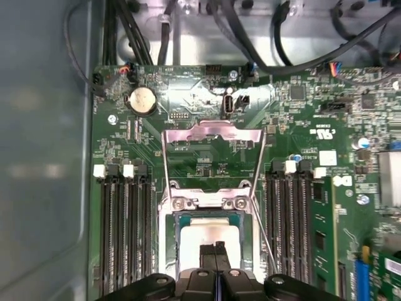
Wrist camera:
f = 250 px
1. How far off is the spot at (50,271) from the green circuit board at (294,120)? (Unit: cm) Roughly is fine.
About 19 cm.
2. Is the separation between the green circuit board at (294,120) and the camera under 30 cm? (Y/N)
Y.
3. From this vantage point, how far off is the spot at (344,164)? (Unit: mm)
About 195 mm.
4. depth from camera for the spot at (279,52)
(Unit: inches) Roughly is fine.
About 8 in.
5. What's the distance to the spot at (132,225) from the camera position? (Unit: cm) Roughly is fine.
About 18 cm.
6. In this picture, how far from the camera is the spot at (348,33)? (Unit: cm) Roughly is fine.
About 19 cm.
